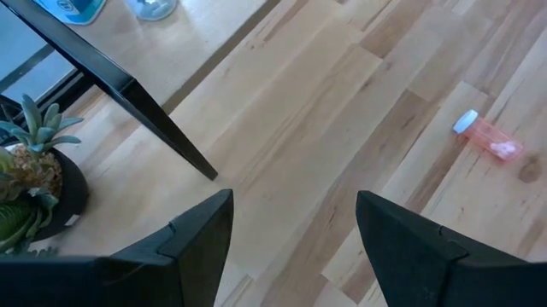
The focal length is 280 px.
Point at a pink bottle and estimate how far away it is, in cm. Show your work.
Position in the image: (472, 126)
Endpoints: (460, 117), (514, 157)
Apparent span = sqrt((514 - 460)^2 + (157 - 117)^2) = 67 px
Real span: about 7.0 cm
Depth = focal length * real span / apparent span = 280 * 7.0 / 67 = 29.3 cm
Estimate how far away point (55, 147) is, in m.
0.33
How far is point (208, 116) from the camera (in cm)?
33.1
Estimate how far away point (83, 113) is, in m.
0.34
